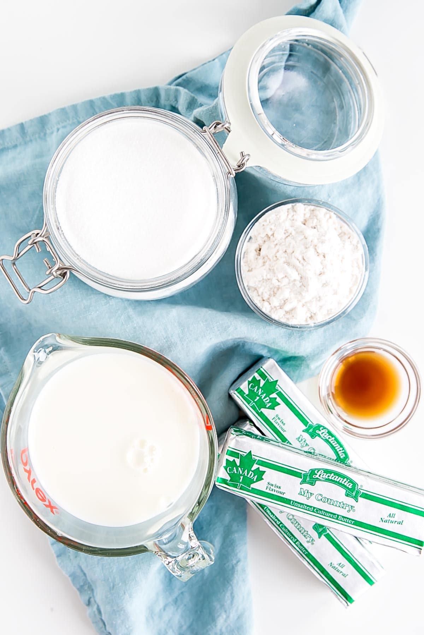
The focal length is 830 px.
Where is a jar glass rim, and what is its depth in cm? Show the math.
Location: (101, 275)
Edges: (60, 256), (211, 146)
Span in the image = √((211 − 60)² + (256 − 146)²) = 187 px
Physical span ≈ 9.7 cm
Depth = focal length × physical span / span in the image = 830 × 9.7 / 187 = 43.1 cm
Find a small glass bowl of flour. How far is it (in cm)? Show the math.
Location: (302, 263)
Edges: (236, 263), (368, 263)
Span in the image = 368 − 236 = 132 px
Physical span ≈ 7.3 cm
Depth = focal length × physical span / span in the image = 830 × 7.3 / 132 = 45.9 cm
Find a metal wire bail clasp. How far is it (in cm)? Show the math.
Location: (219, 150)
Edges: (211, 123), (240, 171)
Span in the image = √((240 − 211)² + (171 − 123)²) = 56 px
Physical span ≈ 2.9 cm
Depth = focal length × physical span / span in the image = 830 × 2.9 / 56 = 43.0 cm
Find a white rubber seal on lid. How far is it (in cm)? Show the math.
Location: (274, 141)
Edges: (248, 30), (344, 177)
Span in the image = √((344 − 248)² + (177 − 30)²) = 176 px
Physical span ≈ 8.9 cm
Depth = focal length × physical span / span in the image = 830 × 8.9 / 176 = 42.0 cm
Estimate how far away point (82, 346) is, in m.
0.42
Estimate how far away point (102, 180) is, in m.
0.42
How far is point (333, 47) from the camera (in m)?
0.43
